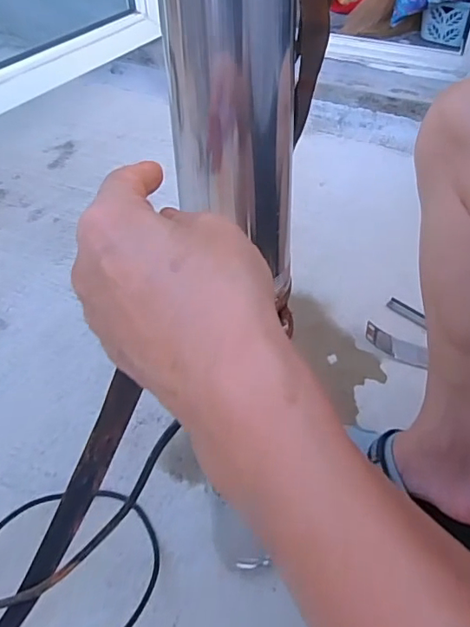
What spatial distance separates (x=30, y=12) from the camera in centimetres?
127.6

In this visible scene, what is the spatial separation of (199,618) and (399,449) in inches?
11.89

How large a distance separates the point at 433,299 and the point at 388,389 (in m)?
0.33

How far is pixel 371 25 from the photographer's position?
1.14m

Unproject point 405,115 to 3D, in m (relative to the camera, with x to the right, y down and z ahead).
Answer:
(0.399, -0.463, 1.060)

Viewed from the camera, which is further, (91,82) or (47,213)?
(91,82)

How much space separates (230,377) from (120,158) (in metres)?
1.09

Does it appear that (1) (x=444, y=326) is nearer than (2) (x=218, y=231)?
No

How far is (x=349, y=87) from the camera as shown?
3.514ft

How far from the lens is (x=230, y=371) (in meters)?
0.16

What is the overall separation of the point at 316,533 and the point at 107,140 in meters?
1.19

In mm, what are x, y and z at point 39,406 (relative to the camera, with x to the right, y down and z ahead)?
(-287, 122, 804)

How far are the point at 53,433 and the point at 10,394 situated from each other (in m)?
0.10

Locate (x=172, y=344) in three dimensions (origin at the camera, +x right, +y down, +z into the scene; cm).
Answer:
(-2.0, 0.8, 17.4)

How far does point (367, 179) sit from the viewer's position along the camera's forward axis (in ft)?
3.39

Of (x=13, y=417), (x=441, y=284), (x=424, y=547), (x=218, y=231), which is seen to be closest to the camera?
(x=424, y=547)

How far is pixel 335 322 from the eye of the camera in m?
0.85

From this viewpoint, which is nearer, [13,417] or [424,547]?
[424,547]

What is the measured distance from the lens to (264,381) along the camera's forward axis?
158 millimetres

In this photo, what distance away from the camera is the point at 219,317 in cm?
16.9

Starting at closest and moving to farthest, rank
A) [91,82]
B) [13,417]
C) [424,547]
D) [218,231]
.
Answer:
[424,547] < [218,231] < [13,417] < [91,82]

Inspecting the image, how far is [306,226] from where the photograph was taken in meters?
0.97

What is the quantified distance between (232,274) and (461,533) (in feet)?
1.74
